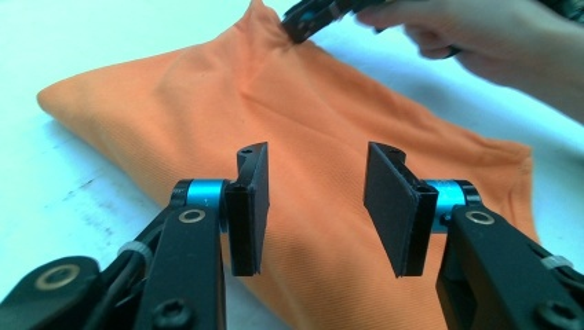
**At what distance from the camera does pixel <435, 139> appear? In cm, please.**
That's 22.3cm.

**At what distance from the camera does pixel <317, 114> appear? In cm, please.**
That's 21.0cm.

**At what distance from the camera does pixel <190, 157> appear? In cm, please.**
That's 15.7cm.

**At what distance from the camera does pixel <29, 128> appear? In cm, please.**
That's 19.1cm.

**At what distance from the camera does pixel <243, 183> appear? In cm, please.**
That's 8.0cm.

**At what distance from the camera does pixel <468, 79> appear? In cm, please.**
That's 32.9cm.

